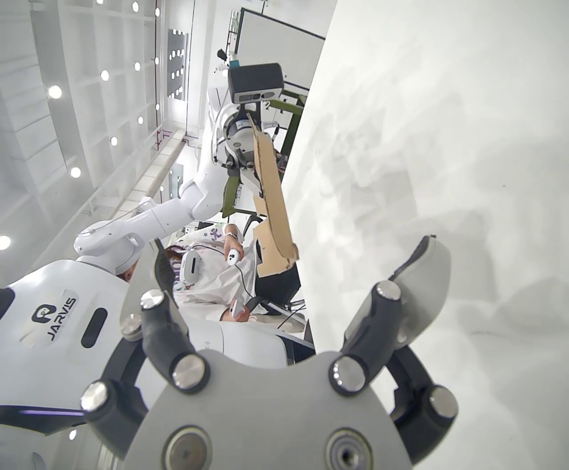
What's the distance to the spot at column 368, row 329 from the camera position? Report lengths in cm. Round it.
7 centimeters.
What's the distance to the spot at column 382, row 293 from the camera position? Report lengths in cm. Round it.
8 centimeters.
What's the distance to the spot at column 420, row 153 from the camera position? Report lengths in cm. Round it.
23 centimeters.
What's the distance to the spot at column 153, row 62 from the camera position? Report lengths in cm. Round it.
540 centimeters.
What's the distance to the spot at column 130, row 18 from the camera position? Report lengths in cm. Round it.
433 centimeters.
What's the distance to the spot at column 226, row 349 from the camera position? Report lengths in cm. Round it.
47 centimeters.
